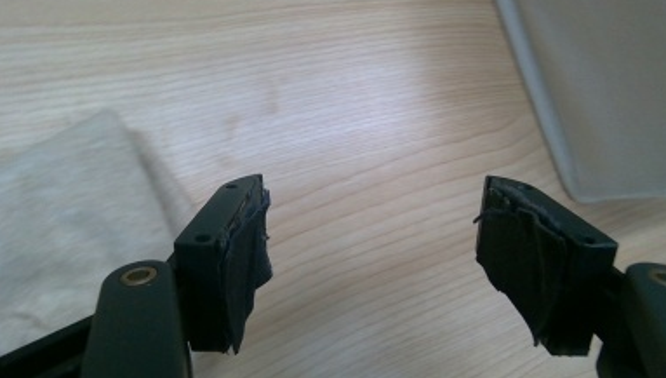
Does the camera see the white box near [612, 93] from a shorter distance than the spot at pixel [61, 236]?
no
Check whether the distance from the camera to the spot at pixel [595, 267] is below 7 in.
yes
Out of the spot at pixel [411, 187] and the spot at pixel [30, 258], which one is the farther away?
the spot at pixel [411, 187]
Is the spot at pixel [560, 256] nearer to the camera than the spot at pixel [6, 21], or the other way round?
the spot at pixel [560, 256]
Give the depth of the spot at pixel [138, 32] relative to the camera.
about 6.3 in
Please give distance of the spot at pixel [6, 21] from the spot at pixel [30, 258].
about 3.7 in
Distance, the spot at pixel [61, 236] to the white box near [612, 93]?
about 9.6 in
